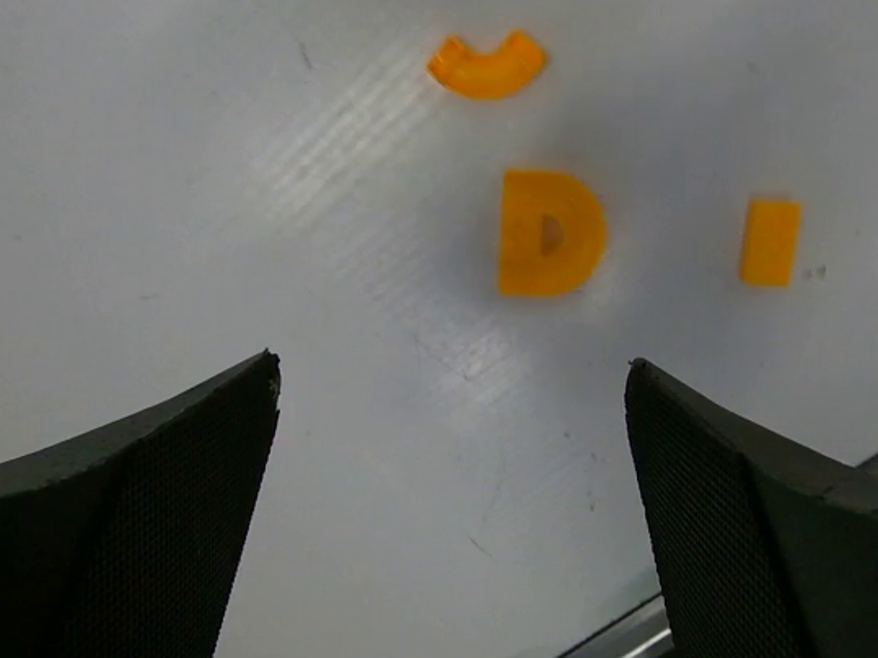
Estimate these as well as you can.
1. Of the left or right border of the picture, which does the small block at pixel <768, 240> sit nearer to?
Right.
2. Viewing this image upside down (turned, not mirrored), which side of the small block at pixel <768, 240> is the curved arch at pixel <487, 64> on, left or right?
Right.
